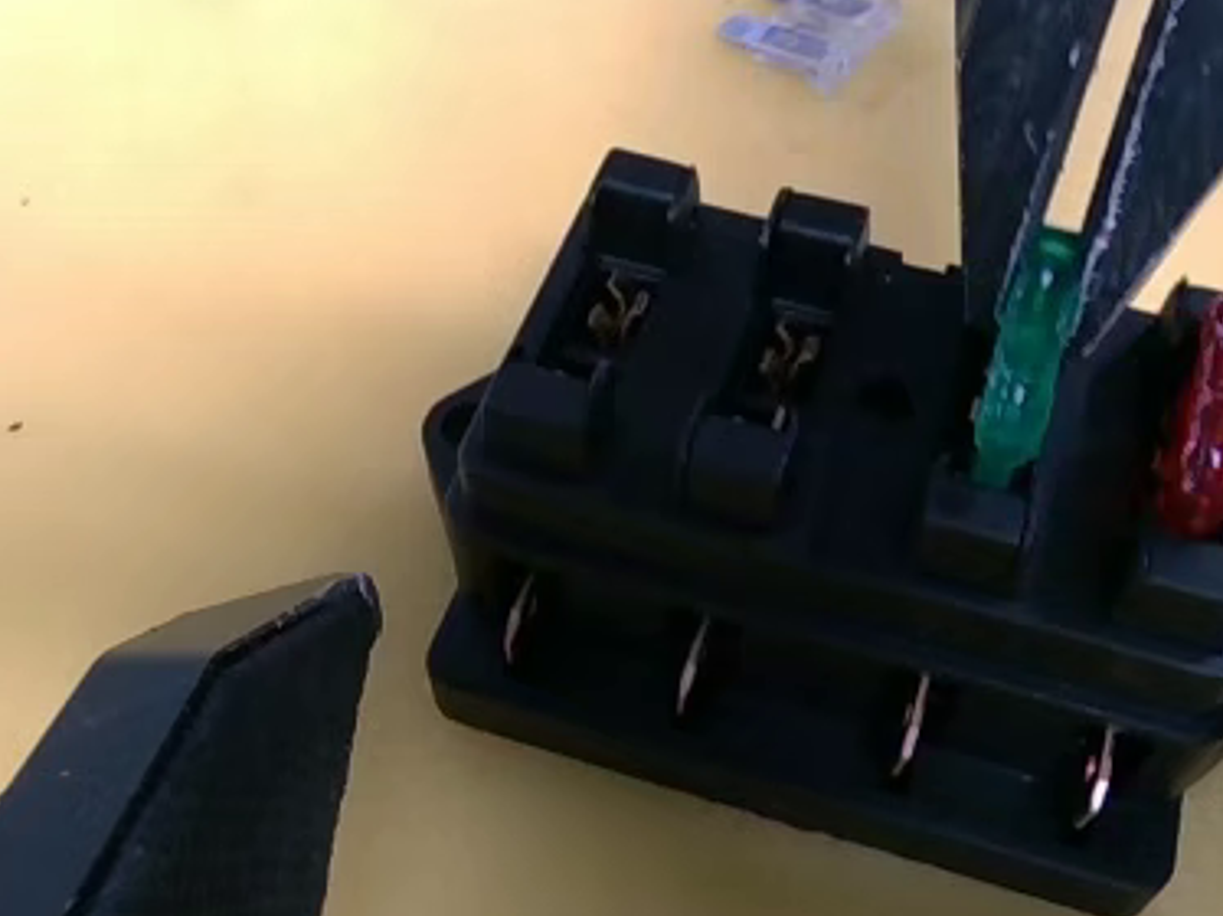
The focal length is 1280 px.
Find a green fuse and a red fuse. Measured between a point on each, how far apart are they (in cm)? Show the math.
Green fuse: at (1038, 305), depth ≈ 9.6 cm
Red fuse: at (1205, 462), depth ≈ 8.6 cm
Offset across the image ≈ 1.5 cm
Depth offset = 9.6 - 8.6 = 1.0 cm
Total distance = √(offset across the image² + depth offset²) = √(1.5² + 1.0²) = 1.8 cm
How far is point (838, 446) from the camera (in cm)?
9.9
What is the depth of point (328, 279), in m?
0.15
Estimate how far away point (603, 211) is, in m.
0.11
